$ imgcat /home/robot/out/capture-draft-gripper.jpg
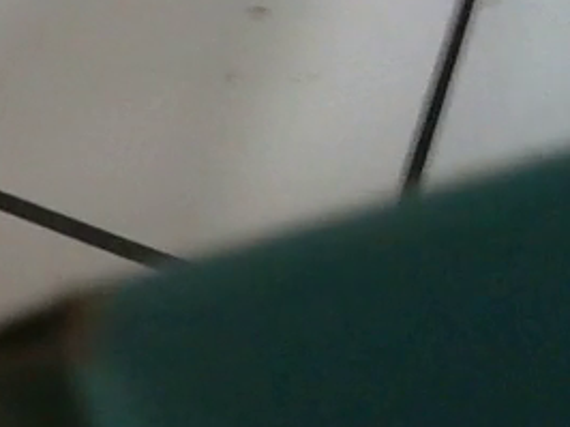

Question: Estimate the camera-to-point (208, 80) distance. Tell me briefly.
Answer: Looking through the camera, point (208, 80) is about 0.178 meters away.

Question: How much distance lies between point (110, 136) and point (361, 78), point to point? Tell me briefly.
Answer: The distance from point (110, 136) to point (361, 78) is 0.054 meters.

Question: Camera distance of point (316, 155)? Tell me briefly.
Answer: Relative to the camera, point (316, 155) sits at a depth of 0.174 meters.

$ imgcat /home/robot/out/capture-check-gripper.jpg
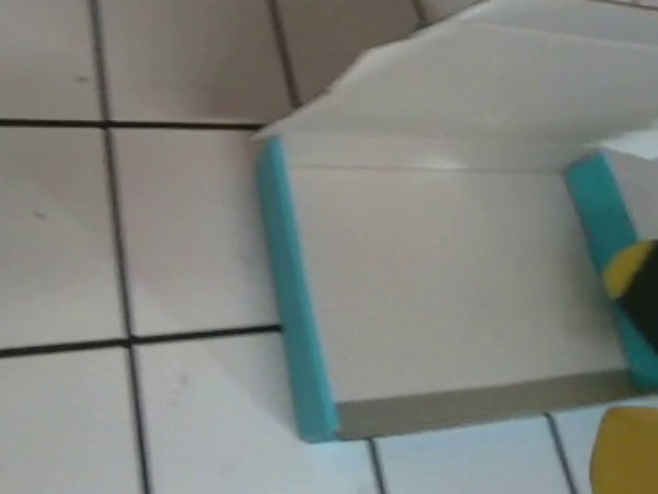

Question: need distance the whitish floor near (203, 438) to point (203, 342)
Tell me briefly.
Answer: Taking depth into account, the whitish floor near (203, 438) and point (203, 342) are 0.039 meters apart.

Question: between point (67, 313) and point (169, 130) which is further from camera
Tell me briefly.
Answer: Of the pair point (67, 313) and point (169, 130), the one farther out is point (169, 130).

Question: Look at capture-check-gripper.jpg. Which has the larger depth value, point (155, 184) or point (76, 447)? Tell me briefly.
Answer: Of point (155, 184) and point (76, 447), the camera is farther from point (155, 184).

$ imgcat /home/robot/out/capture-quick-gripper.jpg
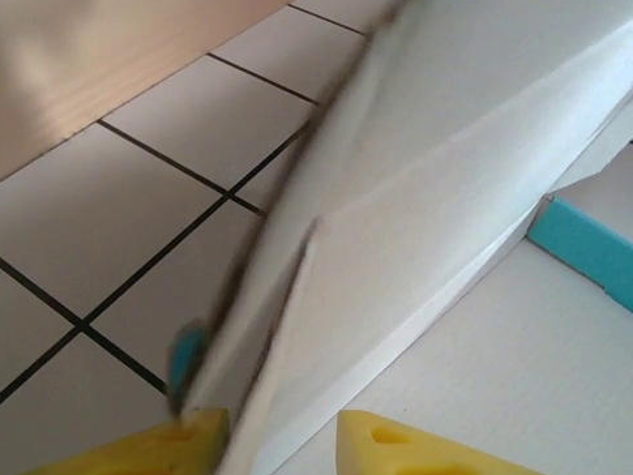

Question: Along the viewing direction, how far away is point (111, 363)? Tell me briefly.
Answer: The estimated depth of point (111, 363) from the camera is 0.200 meters.

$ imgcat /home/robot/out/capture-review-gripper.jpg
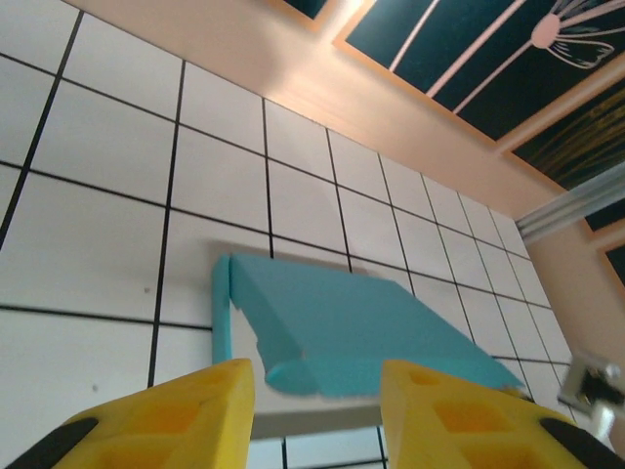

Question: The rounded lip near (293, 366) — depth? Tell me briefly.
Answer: The depth of the rounded lip near (293, 366) is 0.195 meters.

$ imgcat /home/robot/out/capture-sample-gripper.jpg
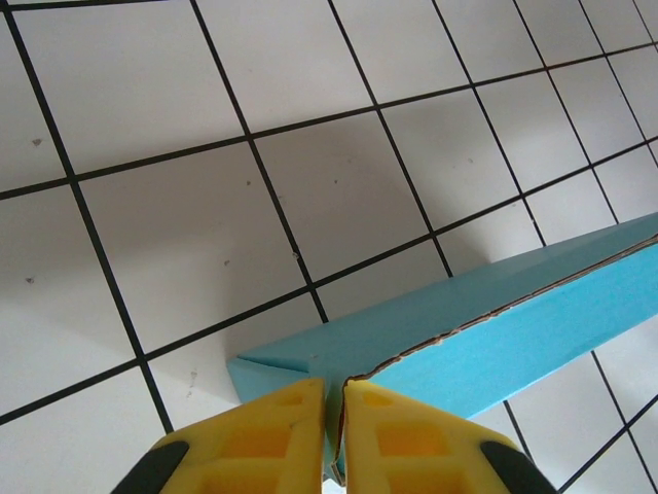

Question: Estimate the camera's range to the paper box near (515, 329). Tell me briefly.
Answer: Looking through the camera, the paper box near (515, 329) is about 0.126 meters away.

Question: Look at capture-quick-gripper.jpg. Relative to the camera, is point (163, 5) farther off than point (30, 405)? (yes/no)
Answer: Yes

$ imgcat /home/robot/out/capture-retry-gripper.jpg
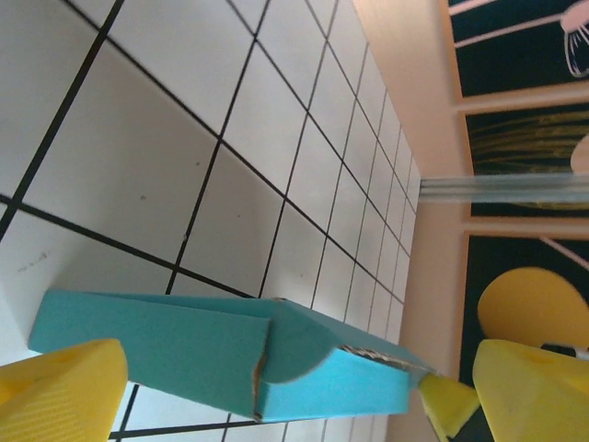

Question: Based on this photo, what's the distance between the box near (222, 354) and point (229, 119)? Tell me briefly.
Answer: The box near (222, 354) and point (229, 119) sit about 0.205 meters from each other.

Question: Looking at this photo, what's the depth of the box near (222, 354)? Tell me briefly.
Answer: The distance between the lens and the box near (222, 354) is 0.116 meters.

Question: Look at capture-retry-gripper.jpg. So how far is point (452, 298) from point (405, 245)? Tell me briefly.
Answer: Point (452, 298) and point (405, 245) sit about 0.148 meters from each other.

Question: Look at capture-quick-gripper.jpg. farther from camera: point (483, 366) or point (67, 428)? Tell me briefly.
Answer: Given point (483, 366) and point (67, 428), the farther one from the lens is point (483, 366).

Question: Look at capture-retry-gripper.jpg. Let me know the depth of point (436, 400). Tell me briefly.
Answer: Seen from the camera, point (436, 400) lies at a depth of 0.245 meters.

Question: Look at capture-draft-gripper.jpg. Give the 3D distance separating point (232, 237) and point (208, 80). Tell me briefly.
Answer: The vector from point (232, 237) to point (208, 80) has a length of 0.036 meters.

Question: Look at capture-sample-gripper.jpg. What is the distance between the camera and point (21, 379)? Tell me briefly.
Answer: The distance between the lens and point (21, 379) is 0.185 meters.

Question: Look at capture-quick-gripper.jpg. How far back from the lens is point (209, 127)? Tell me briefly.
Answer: Point (209, 127) lies at roughly 0.304 meters from the camera.

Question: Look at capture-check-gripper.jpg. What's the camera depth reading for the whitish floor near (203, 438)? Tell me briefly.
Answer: In camera coordinates, the whitish floor near (203, 438) has a depth of 0.286 meters.

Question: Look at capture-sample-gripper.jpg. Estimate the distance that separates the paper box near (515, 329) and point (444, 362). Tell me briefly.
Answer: The vector from the paper box near (515, 329) to point (444, 362) has a length of 0.029 meters.

